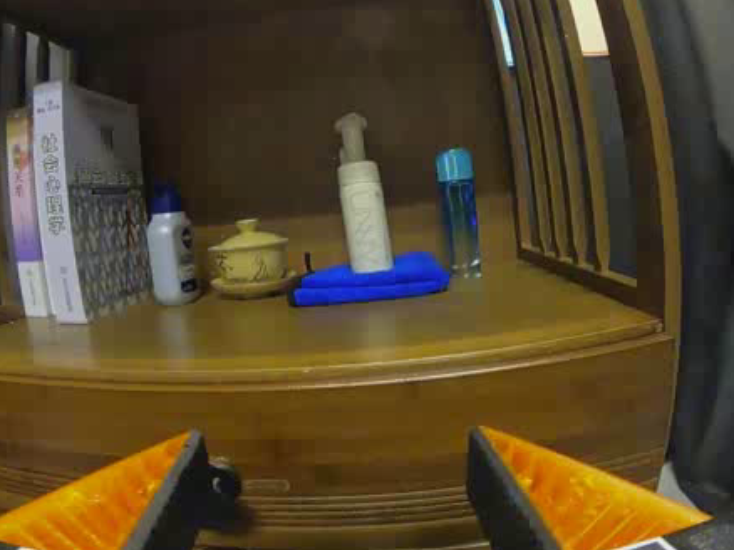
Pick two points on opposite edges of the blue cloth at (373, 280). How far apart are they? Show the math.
Physical size ≈ 13.0 cm
Edges: (292, 294), (444, 268)
Apparent size = √((444 − 292)² + (294 − 268)²) = 154 px
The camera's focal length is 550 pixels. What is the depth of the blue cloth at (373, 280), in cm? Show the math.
Depth = focal length × physical size / apparent size = 550 × 13.0 / 154 = 46.4 cm
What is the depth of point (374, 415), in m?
0.269
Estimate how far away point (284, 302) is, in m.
0.479
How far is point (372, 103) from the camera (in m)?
0.620
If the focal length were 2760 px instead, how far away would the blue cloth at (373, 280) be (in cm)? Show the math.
Depth = focal length × physical size / apparent size = 2760 × 13.0 / 154 = 233.0 cm
